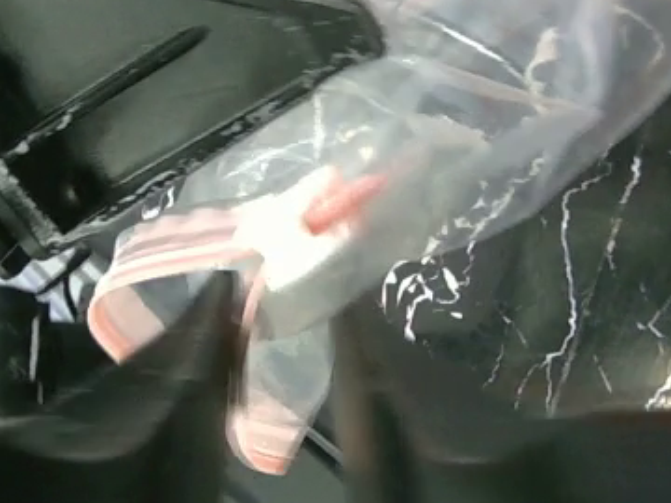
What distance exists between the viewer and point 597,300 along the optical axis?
299mm

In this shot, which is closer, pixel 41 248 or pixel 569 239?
pixel 41 248

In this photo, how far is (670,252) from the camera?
0.918 feet

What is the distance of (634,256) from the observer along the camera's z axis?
0.951 ft

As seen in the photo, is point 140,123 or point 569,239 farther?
point 569,239

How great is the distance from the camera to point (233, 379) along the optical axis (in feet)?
0.416

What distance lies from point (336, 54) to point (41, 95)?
0.206 feet

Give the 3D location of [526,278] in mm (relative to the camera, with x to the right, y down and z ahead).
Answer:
(82, 11, 323)

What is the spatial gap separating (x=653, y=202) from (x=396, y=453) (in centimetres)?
25.2

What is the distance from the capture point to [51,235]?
0.154 m

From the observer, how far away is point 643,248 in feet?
0.943

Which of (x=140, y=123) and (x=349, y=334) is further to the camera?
(x=140, y=123)

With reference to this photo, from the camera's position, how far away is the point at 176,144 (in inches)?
6.15

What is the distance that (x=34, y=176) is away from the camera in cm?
15.0

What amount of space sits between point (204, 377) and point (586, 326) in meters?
0.238

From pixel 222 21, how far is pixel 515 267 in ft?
0.711

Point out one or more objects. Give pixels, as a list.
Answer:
- pink zipper strip (163, 272)

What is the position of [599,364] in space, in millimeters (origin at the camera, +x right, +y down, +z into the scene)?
(103, 44, 296)
